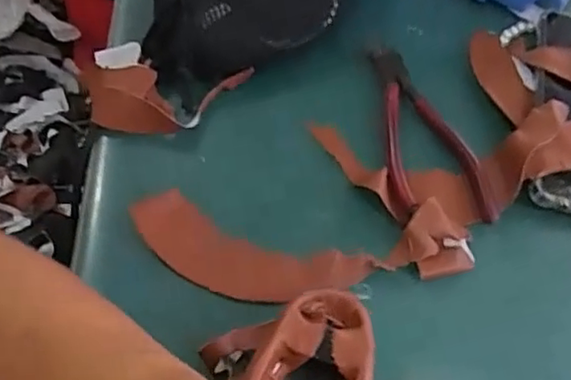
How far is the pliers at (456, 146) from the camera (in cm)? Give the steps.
Edges: (385, 48), (410, 216)
Physical size across the line of sight ≈ 11.0 cm
Apparent size = √((410 - 385)² + (216 - 48)²) = 170 px
Focal length ≈ 610 px
Distance from the camera = focal length × physical size / apparent size = 610 × 11.0 / 170 = 39.5 cm
